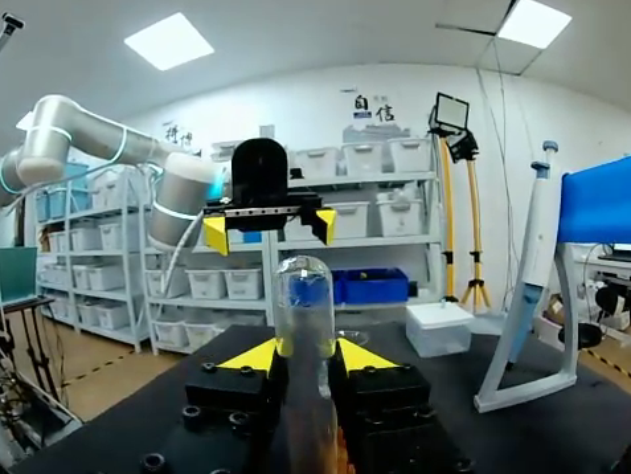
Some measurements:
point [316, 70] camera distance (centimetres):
239
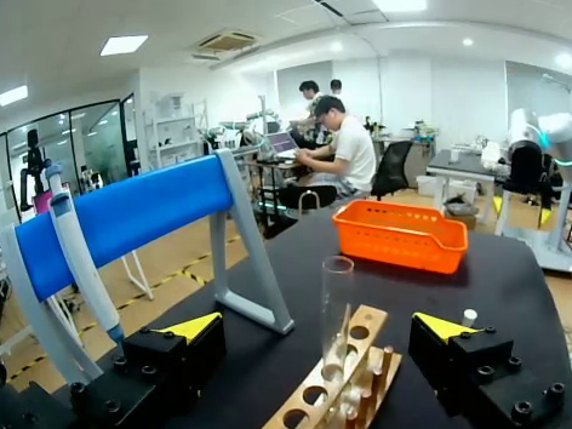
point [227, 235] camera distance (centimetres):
267
